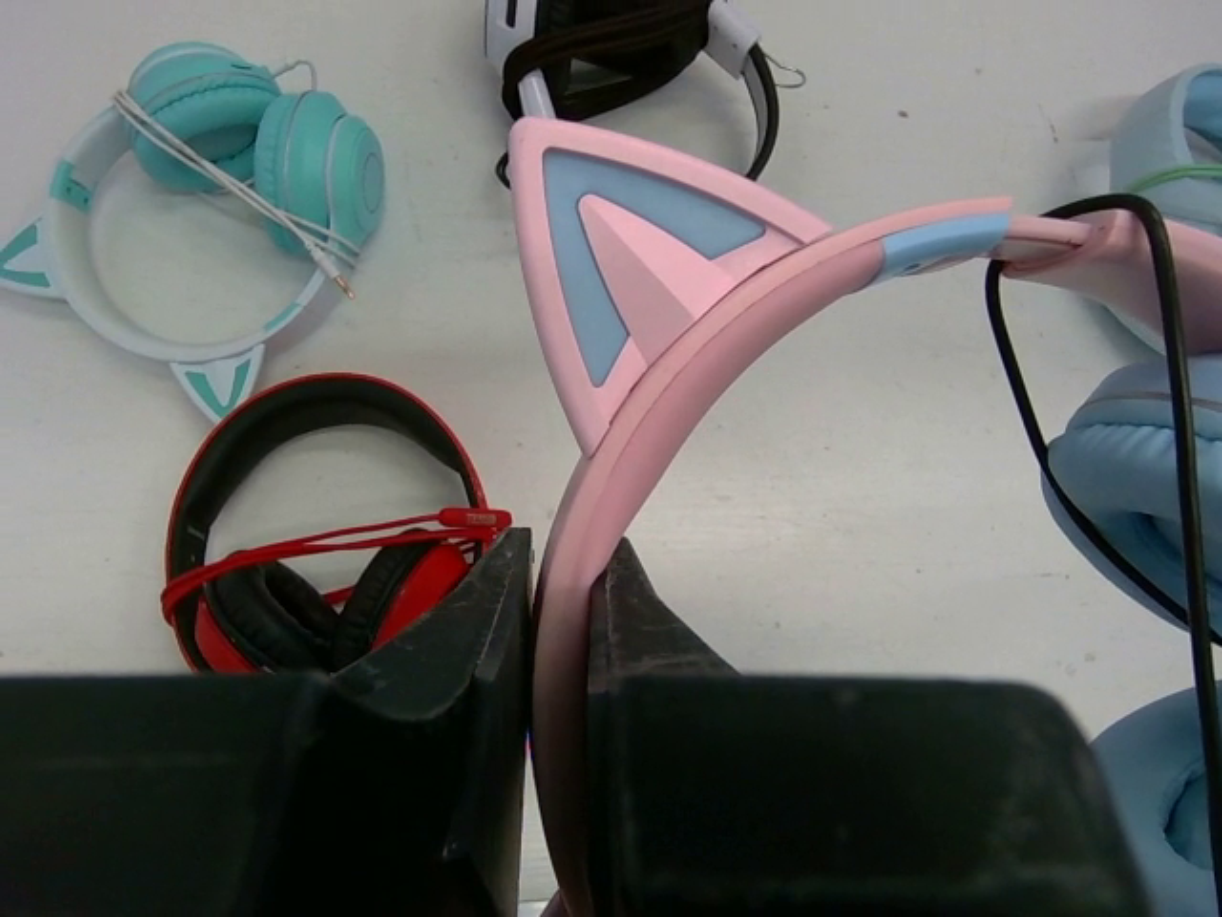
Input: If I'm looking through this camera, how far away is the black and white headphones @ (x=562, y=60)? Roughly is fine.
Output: 434 millimetres
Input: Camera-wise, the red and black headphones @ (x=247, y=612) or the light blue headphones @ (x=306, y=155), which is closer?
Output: the red and black headphones
